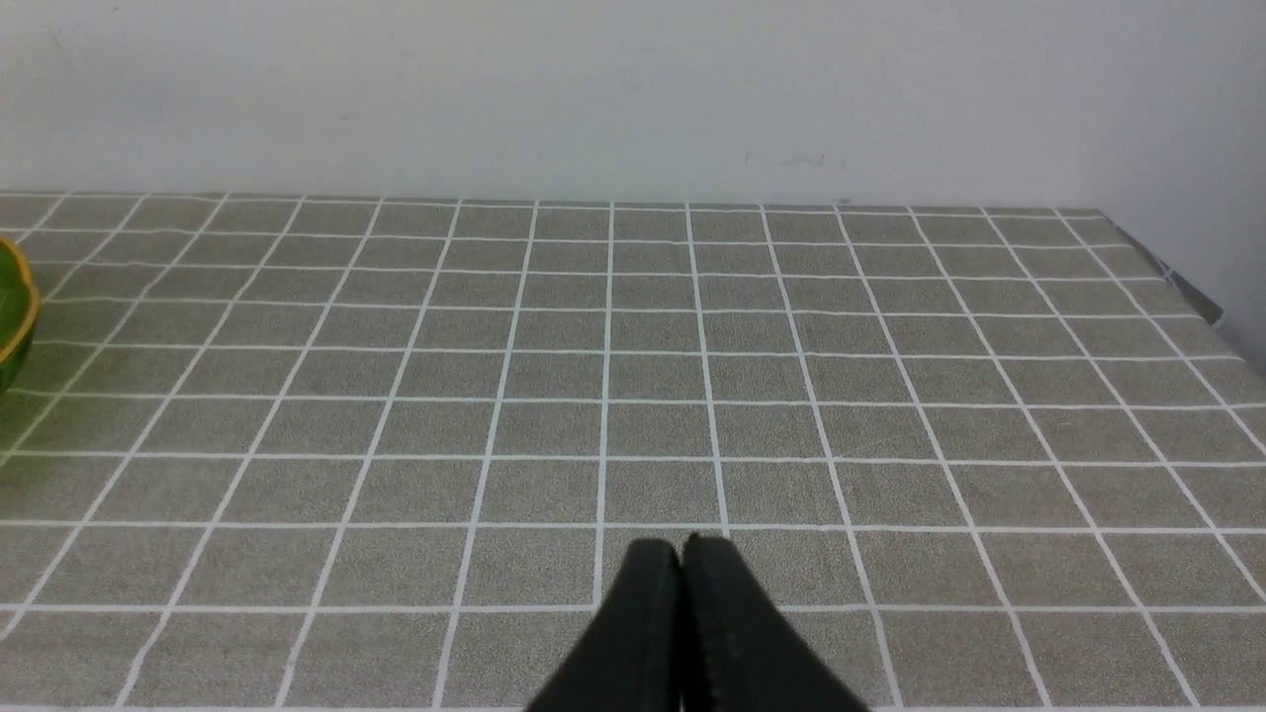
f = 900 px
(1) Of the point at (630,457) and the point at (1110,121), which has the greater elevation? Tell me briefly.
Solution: The one that's higher is the point at (1110,121).
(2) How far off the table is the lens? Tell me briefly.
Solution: The lens's height over the table is 9.9 inches.
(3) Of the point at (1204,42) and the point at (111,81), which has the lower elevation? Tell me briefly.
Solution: Of the point at (1204,42) and the point at (111,81), the point at (111,81) is lower.
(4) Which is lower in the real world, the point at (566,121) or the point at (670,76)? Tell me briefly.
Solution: Of the point at (566,121) and the point at (670,76), the point at (566,121) is lower.
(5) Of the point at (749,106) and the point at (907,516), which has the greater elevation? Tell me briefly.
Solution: The one that's higher is the point at (749,106).
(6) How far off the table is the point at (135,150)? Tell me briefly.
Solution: The point at (135,150) is 1.1 inches above the table.
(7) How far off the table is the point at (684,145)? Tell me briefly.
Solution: Measured up from the table, the point at (684,145) is at 1.5 inches.
